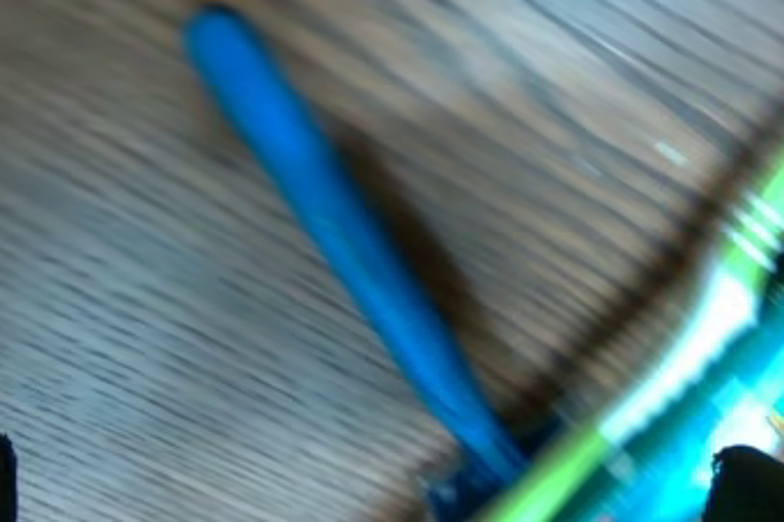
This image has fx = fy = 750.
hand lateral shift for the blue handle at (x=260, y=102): 1.7 cm left
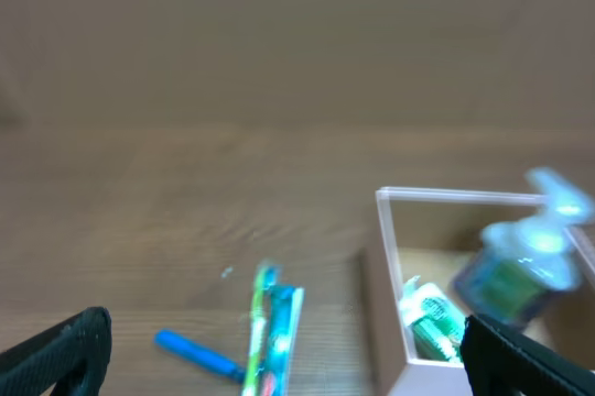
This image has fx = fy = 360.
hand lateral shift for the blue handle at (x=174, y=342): 11.3 cm left
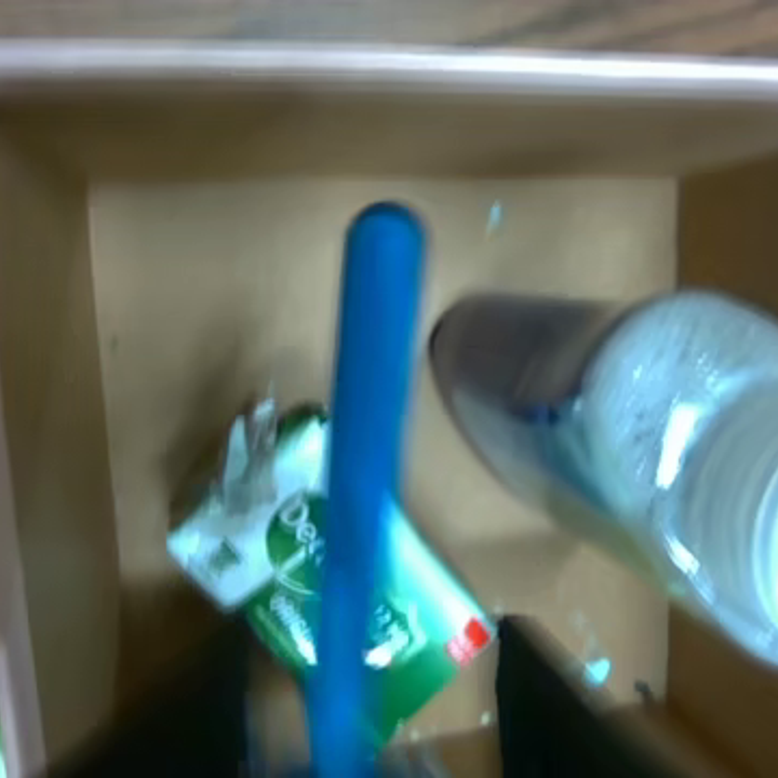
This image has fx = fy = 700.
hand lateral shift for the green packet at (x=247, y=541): 3.3 cm left
